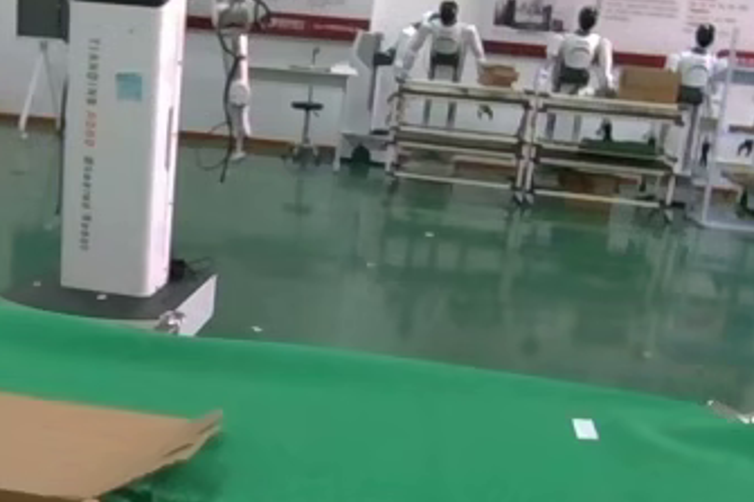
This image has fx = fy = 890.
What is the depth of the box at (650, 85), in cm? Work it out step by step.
Actual size ≈ 38.0 cm
Edges: (619, 81), (679, 89)
Size in the image = √((679 - 619)² + (89 - 81)²) = 61 px
Distance from the camera = focal length × actual size / size in the image = 890 × 38.0 / 61 = 554.4 cm
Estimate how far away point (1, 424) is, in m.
0.618
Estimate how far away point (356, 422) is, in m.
0.680
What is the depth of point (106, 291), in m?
2.678
